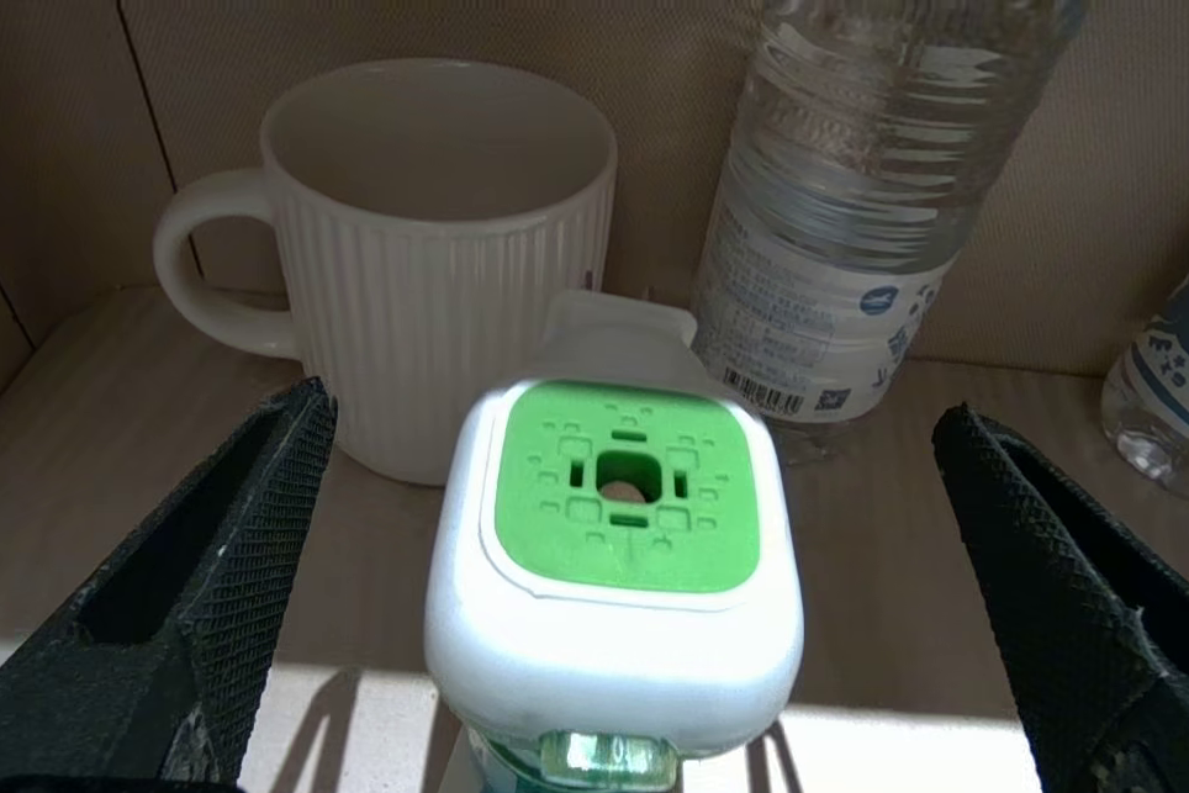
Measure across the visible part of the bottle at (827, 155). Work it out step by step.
Physical size ≈ 6.8 cm
Edges: (738, 108), (970, 231)
Apparent size = sqrt((970 - 738)^2 + (231 - 108)^2) = 263 px
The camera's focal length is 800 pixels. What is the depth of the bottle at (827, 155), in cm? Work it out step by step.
Depth = focal length * physical size / apparent size = 800 * 6.8 / 263 = 20.7 cm
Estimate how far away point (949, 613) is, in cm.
23.6
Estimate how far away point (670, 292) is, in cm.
28.7
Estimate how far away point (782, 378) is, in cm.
24.0
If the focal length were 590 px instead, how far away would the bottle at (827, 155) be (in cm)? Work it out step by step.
Depth = focal length * physical size / apparent size = 590 * 6.8 / 263 = 15.3 cm
